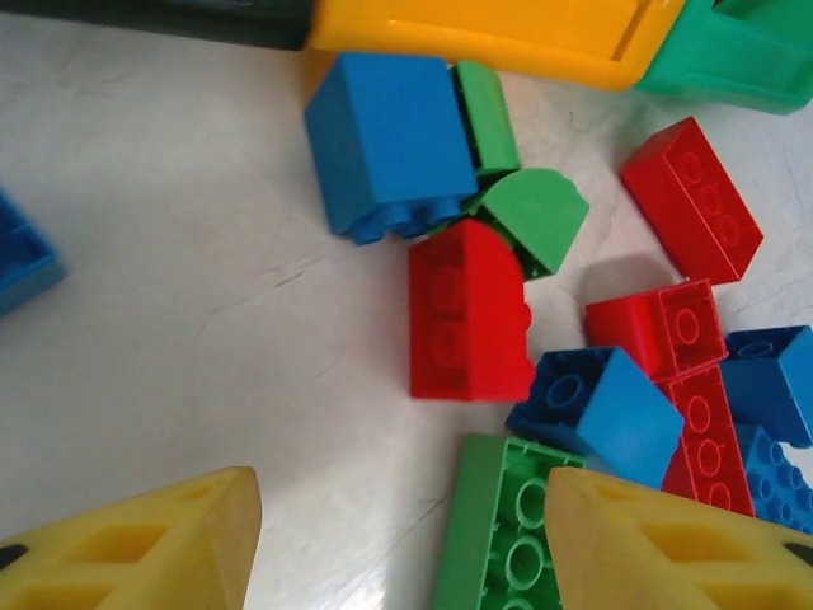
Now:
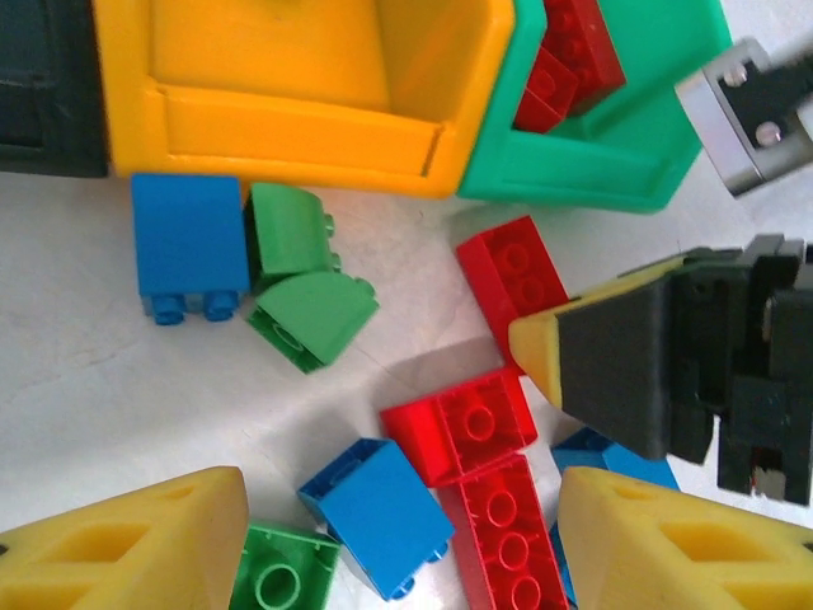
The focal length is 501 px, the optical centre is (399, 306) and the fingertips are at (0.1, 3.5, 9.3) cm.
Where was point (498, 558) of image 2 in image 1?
[698, 463]
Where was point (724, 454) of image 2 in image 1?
out of view
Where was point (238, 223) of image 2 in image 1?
[455, 112]
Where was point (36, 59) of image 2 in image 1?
out of view
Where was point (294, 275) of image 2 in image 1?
[509, 172]
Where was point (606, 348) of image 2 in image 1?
out of view
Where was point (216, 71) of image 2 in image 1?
out of view
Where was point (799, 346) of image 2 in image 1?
out of view
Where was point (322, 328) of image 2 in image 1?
[545, 232]
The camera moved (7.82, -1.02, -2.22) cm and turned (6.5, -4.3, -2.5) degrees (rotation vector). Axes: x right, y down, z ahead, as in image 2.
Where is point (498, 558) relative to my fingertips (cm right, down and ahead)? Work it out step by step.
In image 1: (698, 463)
Lens distortion: small
Without the rotation = (698, 463) rotated by (-6.5, 4.3, 2.5) degrees = (758, 553)
Disparity in x = 758 − 498 = 260 px
Pixels from centre = 758 − 399 = 359 px
Depth = (focal length × move right − pixels from centre × move ahead) ÷ disparity = (501 × 7.82 − 359 × (-2.22)) ÷ 260 = (3917.82 − (-796.98)) ÷ 260 = 4714.8 ÷ 260 = 18.1 cm
Right of the camera ≈ 3.7 cm
Down from the camera ≈ 9.2 cm
Offset = (right, down, depth) − fingertips = (3.7, 9.2, 18.1) − (0.1, 3.5, 9.3) = (3.6, 5.7, 8.8) cm
Would closing now pinch that exact spot? no
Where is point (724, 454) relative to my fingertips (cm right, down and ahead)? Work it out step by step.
In image 1: out of view, so can't triangulate
Depth by eye ≈ 14.6 cm
Right of the camera ≈ 9.6 cm
Down from the camera ≈ 4.4 cm
Offset = (right, down, depth) − fingertips = (9.6, 4.4, 14.6) − (0.1, 3.5, 9.3) = (9.5, 0.9, 5.3) cm
Would closing now pinch that exact spot? no
